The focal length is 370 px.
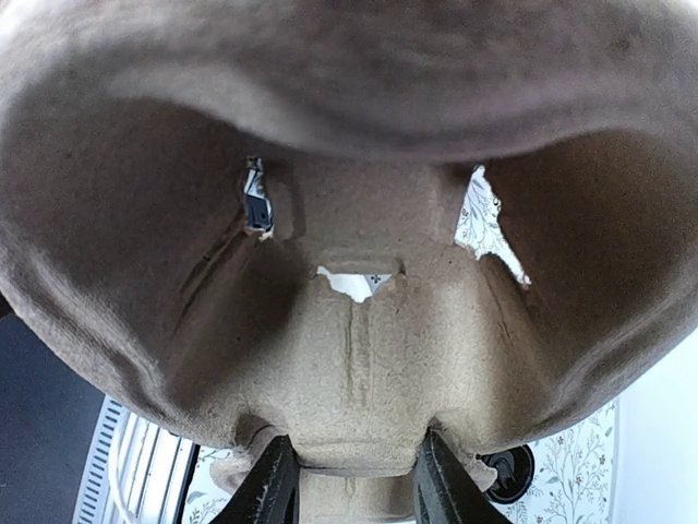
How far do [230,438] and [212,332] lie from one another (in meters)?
0.027

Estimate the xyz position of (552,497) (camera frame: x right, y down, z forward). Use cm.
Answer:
(32.7, 38.5, 45.5)

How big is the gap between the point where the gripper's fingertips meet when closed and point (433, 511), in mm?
29

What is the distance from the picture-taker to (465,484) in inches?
2.52

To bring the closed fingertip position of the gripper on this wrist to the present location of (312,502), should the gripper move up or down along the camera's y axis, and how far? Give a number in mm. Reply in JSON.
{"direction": "down", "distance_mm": 19}

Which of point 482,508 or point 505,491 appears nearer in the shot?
point 482,508

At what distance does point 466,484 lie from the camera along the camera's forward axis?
2.52 inches

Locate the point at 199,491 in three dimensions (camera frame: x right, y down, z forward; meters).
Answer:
(-0.183, 0.280, 0.362)

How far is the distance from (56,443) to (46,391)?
0.070 metres

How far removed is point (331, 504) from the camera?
9.2 centimetres

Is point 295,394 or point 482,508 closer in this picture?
point 482,508

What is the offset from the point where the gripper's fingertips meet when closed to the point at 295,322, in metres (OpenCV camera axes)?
(-0.016, -0.035, 0.004)

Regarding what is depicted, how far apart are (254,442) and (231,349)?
0.026m

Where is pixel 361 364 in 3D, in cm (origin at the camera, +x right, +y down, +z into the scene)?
(0.3, 2.6, 9.1)

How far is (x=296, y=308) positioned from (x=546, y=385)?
6.7 centimetres

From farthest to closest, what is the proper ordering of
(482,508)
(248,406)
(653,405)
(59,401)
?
(653,405) > (59,401) > (248,406) > (482,508)

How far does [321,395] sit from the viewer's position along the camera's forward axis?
0.284 feet

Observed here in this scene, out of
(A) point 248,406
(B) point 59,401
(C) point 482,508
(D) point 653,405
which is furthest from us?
(D) point 653,405

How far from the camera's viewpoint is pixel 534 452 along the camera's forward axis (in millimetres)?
486

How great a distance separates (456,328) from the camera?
3.73 inches

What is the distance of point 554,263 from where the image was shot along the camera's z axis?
70mm

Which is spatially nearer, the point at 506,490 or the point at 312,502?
the point at 312,502

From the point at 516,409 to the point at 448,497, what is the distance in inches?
1.17

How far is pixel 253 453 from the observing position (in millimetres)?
85

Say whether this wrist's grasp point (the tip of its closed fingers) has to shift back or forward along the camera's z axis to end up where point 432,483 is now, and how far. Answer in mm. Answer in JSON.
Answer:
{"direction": "back", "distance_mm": 22}

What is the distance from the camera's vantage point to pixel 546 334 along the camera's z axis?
75 millimetres
